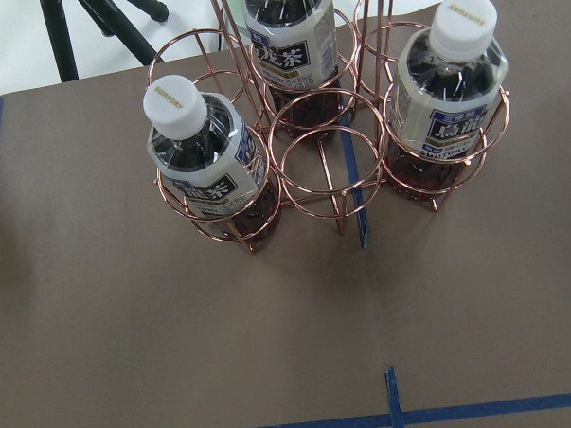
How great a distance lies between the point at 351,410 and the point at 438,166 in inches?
8.34

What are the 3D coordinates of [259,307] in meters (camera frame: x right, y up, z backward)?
(-0.024, -0.086, -0.406)

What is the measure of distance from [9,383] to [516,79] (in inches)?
22.74

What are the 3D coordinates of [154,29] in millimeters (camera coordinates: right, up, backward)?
(-197, 277, -664)

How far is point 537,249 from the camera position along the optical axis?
388mm

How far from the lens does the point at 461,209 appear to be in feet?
1.339

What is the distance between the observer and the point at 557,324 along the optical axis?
0.366m

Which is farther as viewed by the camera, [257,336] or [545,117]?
[545,117]

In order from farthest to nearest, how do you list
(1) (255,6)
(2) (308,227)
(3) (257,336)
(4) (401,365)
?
(2) (308,227) > (3) (257,336) > (4) (401,365) > (1) (255,6)

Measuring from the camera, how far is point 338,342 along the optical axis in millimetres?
386

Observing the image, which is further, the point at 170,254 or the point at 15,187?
the point at 15,187

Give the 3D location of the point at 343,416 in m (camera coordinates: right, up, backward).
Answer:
(0.048, -0.169, -0.367)

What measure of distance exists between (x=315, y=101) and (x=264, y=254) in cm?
14.9

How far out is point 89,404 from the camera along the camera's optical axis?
399mm

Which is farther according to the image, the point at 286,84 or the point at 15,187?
the point at 15,187

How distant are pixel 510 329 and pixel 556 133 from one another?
192 millimetres

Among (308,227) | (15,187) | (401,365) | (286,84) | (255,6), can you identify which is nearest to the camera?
(255,6)

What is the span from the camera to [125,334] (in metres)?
0.415

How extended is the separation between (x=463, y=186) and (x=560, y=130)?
10.7 cm

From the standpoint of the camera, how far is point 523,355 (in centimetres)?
36.2

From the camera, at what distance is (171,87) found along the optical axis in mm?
232

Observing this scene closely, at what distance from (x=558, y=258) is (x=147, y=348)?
0.376 m

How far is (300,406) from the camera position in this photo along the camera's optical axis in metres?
0.374
